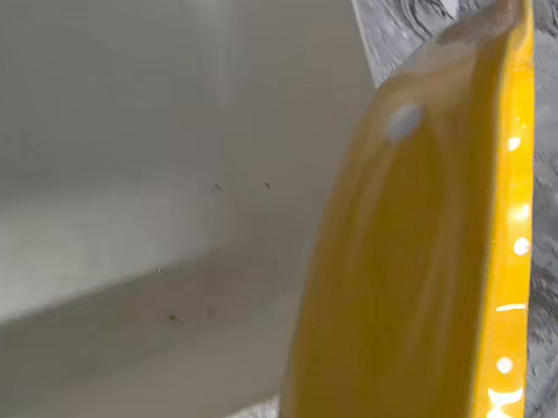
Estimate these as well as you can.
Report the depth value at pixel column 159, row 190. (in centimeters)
27.3 centimeters
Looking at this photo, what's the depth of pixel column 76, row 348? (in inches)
9.7 inches
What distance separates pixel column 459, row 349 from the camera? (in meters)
0.062 meters
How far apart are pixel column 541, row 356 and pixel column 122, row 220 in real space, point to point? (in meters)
0.308 meters
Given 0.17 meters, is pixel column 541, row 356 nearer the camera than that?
No
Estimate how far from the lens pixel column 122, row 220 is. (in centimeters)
26.3 centimeters
